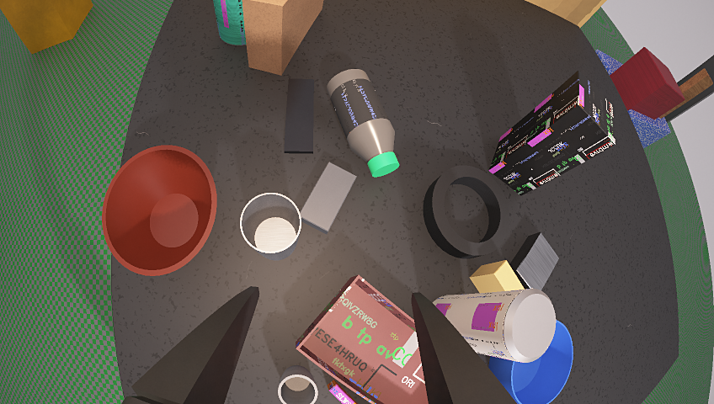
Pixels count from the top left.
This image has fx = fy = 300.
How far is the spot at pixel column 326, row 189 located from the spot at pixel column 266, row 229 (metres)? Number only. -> 0.07
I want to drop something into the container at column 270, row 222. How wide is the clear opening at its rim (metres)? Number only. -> 0.04
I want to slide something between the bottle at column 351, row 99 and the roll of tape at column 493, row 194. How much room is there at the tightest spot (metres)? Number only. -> 0.04
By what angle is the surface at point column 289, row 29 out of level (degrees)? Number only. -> 90
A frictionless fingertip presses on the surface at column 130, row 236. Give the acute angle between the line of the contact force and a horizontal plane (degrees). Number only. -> 31
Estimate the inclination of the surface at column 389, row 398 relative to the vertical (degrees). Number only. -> 90
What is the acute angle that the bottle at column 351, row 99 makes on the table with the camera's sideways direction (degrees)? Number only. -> 69
